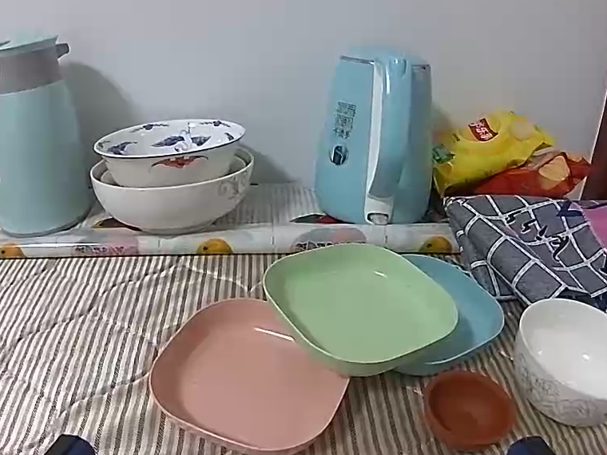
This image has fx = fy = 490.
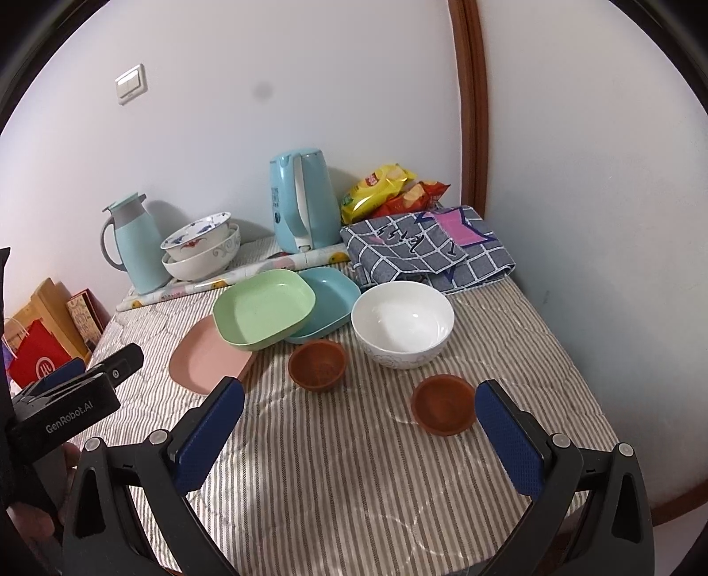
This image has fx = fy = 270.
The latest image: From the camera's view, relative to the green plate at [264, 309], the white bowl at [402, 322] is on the right.
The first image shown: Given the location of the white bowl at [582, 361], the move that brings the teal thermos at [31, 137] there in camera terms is 56.2cm right, 24.2cm down and 9.4cm back.
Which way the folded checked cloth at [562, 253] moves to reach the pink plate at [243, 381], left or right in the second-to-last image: left.
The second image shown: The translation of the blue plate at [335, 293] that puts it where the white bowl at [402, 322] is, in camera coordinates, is 9.5cm right, 4.2cm down and 7.8cm back.
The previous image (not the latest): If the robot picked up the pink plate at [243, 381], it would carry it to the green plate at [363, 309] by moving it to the right in the frame.
